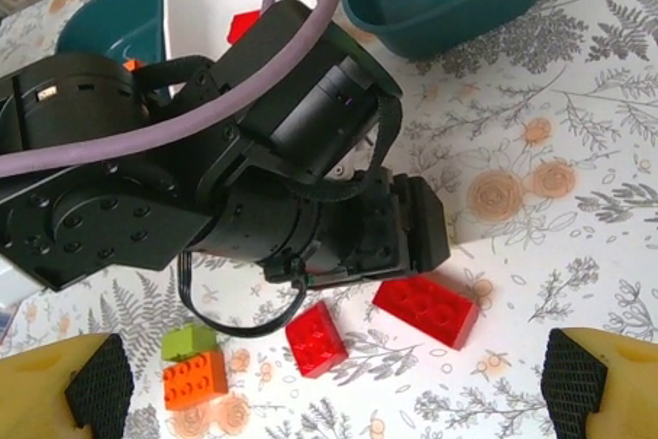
Which side should I shove the orange brick at <196, 381> from, left or right, so it slides out of the frame across the closer side edge?
a) right
b) left
=> a)
If the orange brick at <196, 381> were pushed a little toward the right edge of the frame, would it get farther from the centre?
a) yes
b) no
=> b)
